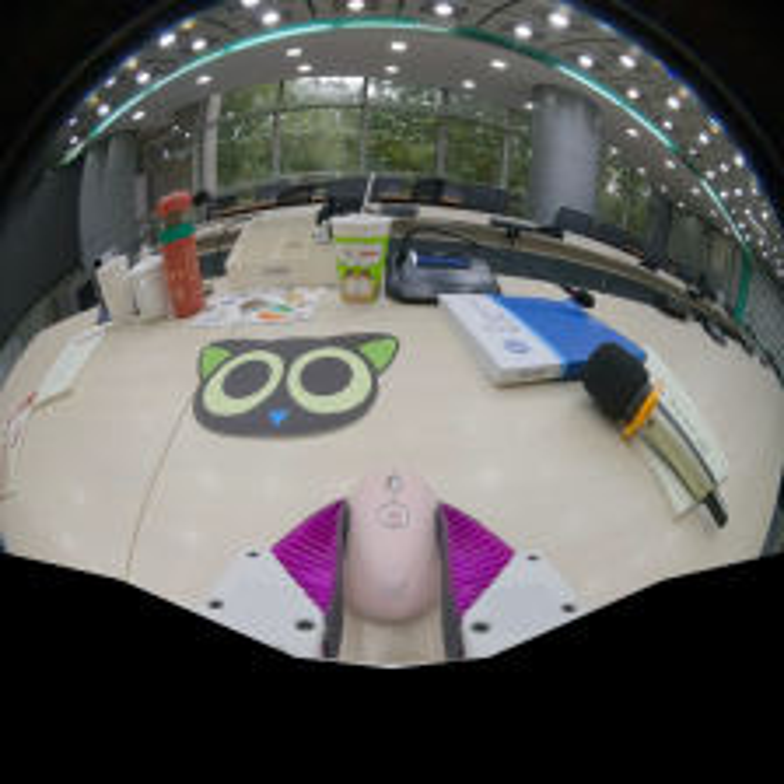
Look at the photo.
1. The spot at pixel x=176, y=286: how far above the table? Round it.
6 centimetres
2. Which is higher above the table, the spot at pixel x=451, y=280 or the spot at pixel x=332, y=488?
The spot at pixel x=451, y=280
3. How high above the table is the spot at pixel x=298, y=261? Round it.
5 centimetres
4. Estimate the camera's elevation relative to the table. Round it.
19 centimetres
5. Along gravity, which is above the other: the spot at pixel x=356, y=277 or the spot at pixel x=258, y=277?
The spot at pixel x=356, y=277
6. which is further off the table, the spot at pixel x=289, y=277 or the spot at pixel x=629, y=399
The spot at pixel x=629, y=399
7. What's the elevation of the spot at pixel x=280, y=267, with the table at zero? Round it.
4 centimetres
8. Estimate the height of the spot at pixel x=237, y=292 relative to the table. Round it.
0 centimetres
